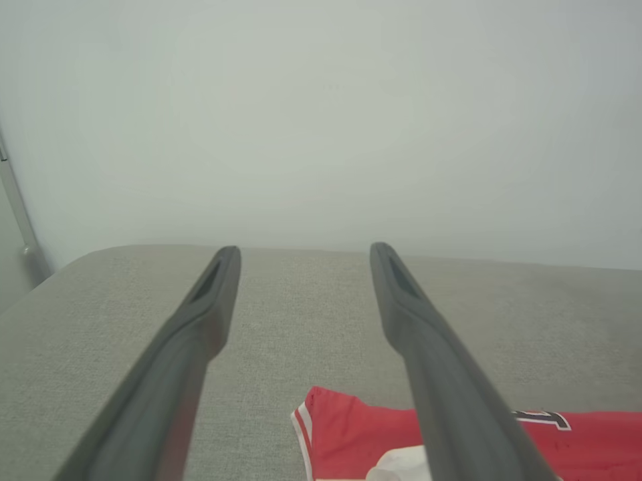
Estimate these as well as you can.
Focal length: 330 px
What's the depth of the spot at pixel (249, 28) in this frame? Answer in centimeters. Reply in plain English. In this image, the depth of the spot at pixel (249, 28) is roughly 55.6 cm.
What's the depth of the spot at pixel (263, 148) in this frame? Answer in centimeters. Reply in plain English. In this image, the depth of the spot at pixel (263, 148) is roughly 65.1 cm.
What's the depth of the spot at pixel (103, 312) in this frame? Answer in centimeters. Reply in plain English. In this image, the depth of the spot at pixel (103, 312) is roughly 38.3 cm.
